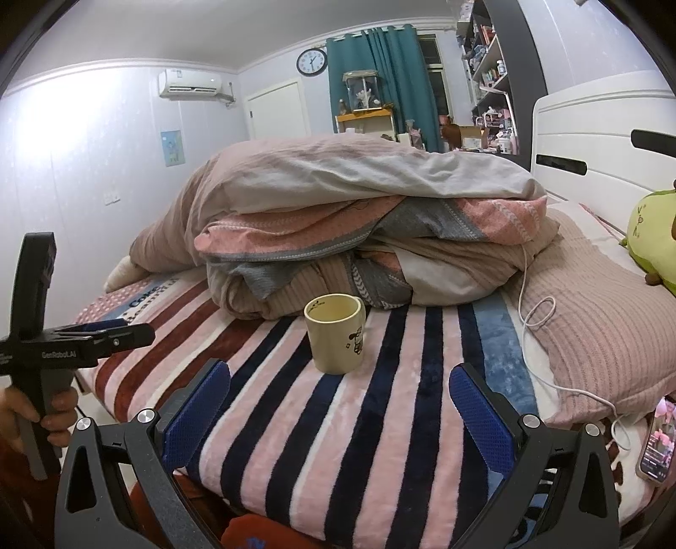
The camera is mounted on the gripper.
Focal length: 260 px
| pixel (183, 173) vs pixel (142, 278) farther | Pixel (183, 173). |
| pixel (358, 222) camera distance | 464 mm. |
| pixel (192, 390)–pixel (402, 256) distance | 427 mm. |
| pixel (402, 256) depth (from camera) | 460 mm. |
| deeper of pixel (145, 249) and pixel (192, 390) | Pixel (145, 249). |
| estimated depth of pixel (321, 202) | 452 mm. |
